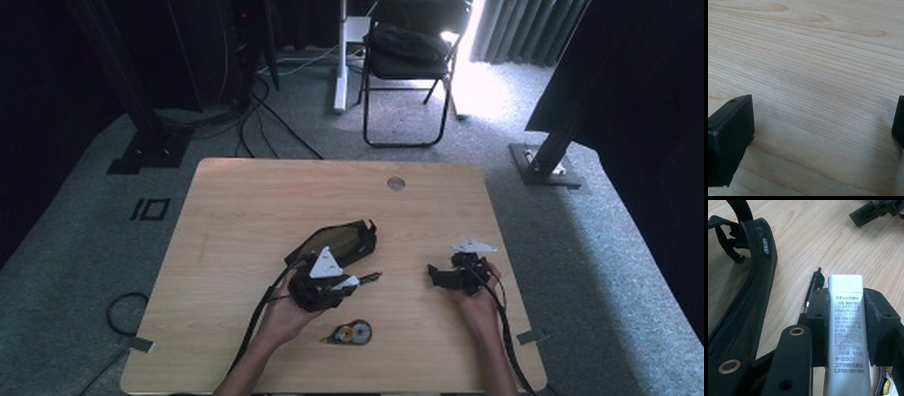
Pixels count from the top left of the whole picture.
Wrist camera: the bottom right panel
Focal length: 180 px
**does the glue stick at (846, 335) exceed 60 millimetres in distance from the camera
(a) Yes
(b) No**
(a)

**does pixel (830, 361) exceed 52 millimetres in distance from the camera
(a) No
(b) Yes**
(b)

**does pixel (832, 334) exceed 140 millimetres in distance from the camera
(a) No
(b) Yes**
(a)

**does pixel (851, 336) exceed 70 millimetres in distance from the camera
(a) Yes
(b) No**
(a)

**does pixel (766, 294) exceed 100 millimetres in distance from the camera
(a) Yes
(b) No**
(a)

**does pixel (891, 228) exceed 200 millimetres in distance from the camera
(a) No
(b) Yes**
(b)

